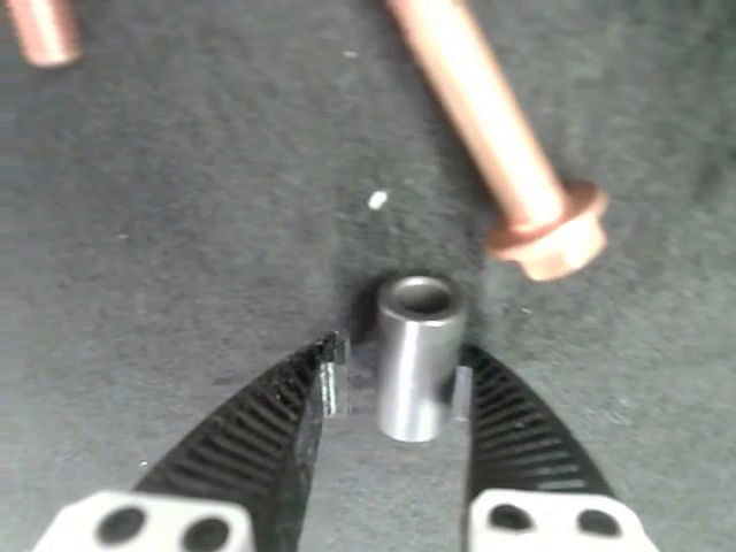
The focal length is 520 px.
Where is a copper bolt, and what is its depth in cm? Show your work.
Pixel: (44, 23)
Opposite edges: (18, 36), (75, 23)
Size in the image = sqrt((75 - 18)**2 + (36 - 23)**2) = 58 px
True size ~ 1.1 cm
Distance from the camera = focal length * true size / size in the image = 520 * 1.1 / 58 = 9.9 cm
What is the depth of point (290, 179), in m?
0.111
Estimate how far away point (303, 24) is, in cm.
9.4
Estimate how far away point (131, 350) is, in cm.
15.1
